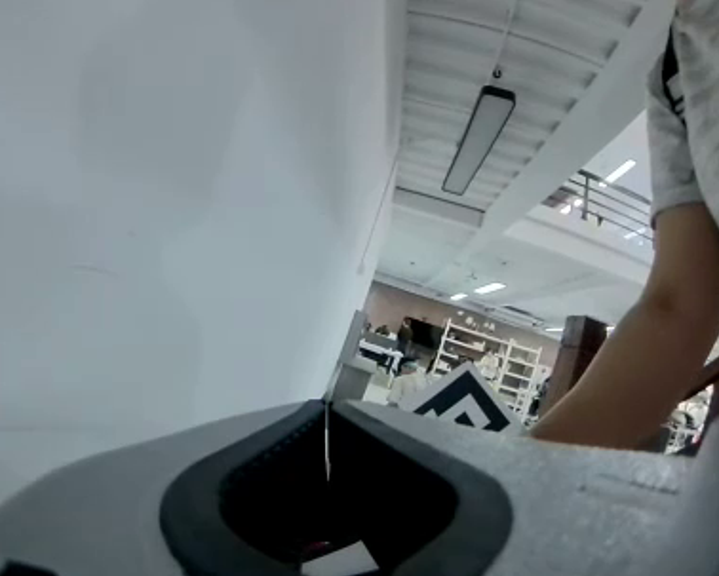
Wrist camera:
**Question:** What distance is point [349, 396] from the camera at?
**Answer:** 320.5 cm

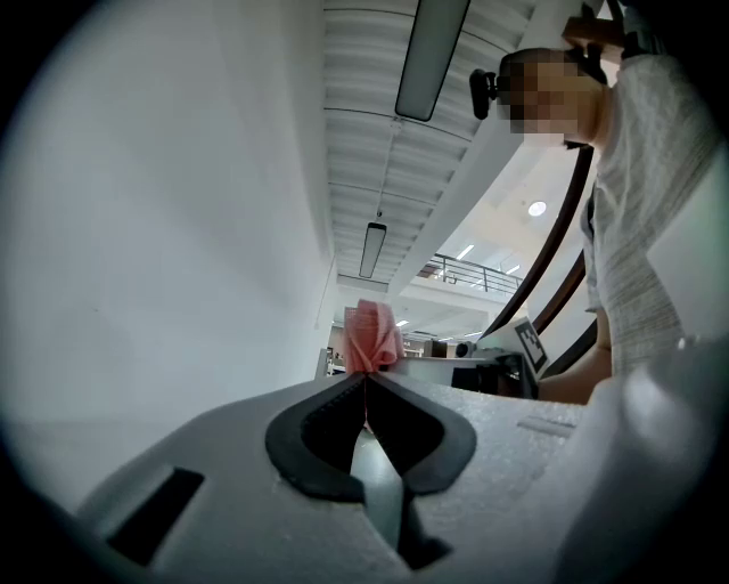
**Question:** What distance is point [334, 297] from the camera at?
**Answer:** 352.1 cm

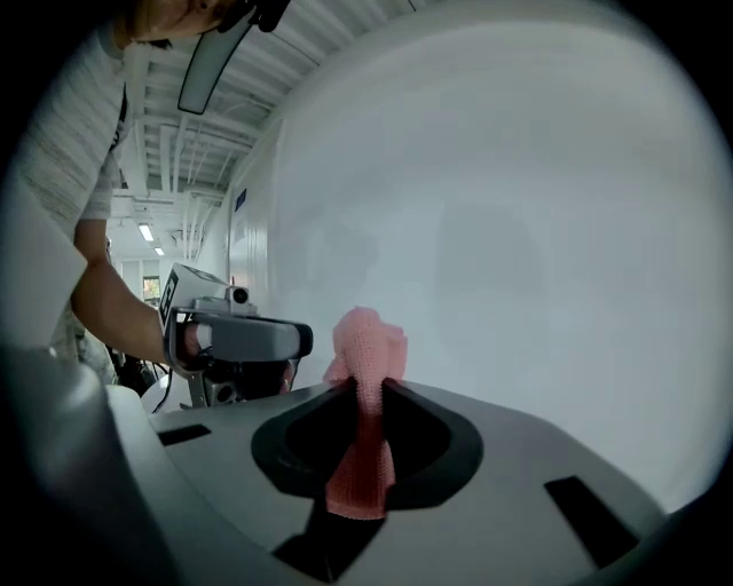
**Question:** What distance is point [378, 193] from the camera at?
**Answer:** 38.3 cm

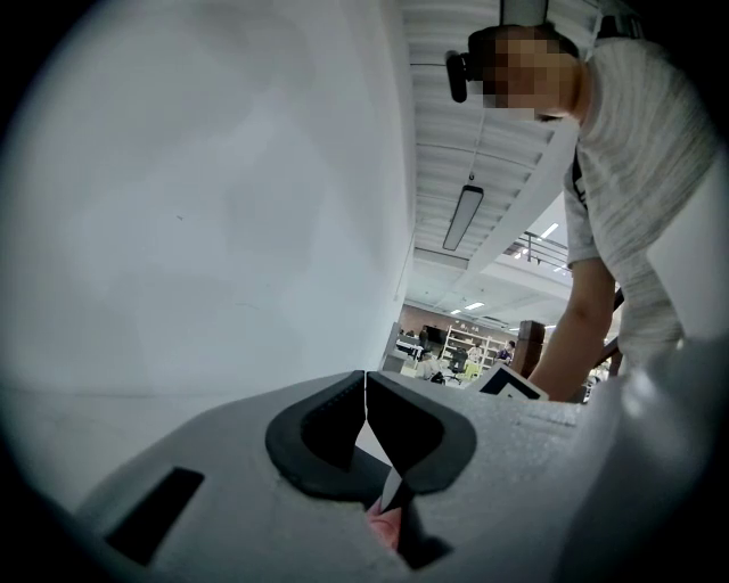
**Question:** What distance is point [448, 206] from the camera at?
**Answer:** 175.8 cm

